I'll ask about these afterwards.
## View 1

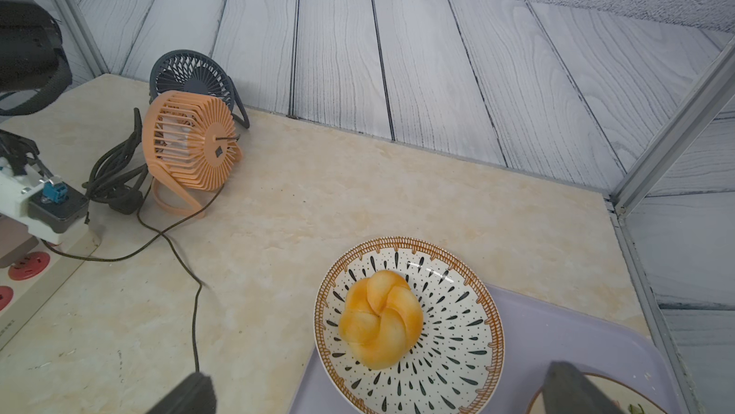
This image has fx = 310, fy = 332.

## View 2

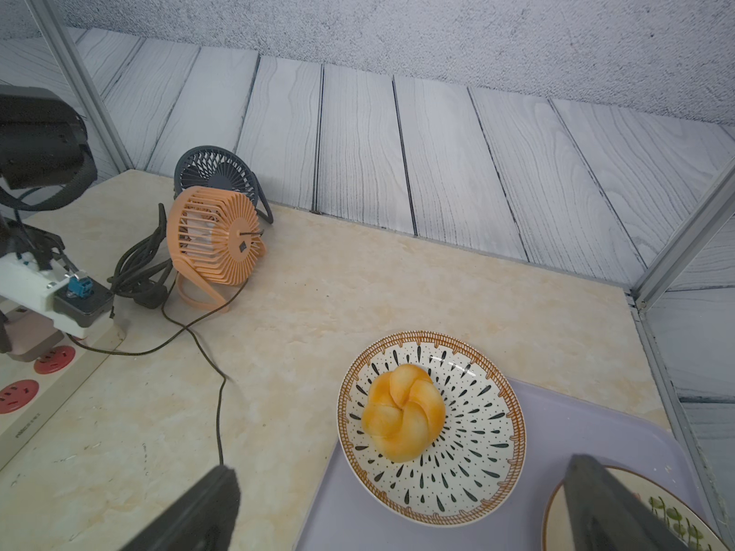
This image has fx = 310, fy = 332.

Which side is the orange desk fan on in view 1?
Left.
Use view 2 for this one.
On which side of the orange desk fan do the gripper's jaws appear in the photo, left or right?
Right.
